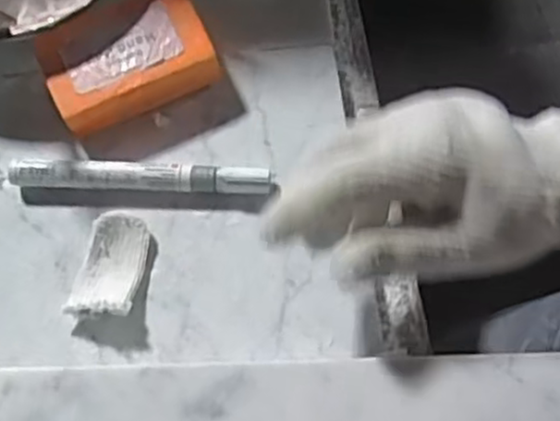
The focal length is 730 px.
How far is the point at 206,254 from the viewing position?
0.41m

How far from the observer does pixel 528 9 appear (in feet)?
4.75

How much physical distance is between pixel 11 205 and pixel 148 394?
0.501 ft

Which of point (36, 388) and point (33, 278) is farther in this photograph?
point (33, 278)

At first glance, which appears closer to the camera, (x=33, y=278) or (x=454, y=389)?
(x=454, y=389)

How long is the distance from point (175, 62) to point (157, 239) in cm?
10.0

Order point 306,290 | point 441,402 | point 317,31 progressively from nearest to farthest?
point 441,402, point 306,290, point 317,31

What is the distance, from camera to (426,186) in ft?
1.00

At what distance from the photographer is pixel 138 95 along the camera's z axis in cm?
42.0

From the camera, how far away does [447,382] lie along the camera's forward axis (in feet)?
1.08

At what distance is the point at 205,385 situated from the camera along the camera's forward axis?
13.19 inches

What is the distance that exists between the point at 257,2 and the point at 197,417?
26.8 cm

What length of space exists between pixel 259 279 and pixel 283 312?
0.02 meters

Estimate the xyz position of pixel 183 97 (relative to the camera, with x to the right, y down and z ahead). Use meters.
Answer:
(-0.057, -0.067, 0.436)

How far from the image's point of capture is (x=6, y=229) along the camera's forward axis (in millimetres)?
420

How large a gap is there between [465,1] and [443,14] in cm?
5.1

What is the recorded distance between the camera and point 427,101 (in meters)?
0.34

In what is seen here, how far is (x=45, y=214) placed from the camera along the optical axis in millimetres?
420

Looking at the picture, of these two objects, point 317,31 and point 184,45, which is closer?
point 184,45

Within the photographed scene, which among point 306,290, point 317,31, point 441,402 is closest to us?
point 441,402

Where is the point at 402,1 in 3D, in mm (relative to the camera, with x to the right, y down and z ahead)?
(245, -417, 1444)

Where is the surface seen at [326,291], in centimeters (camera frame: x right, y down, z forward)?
(2.6, 4.5, 40.3)

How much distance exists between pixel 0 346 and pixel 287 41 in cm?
24.3
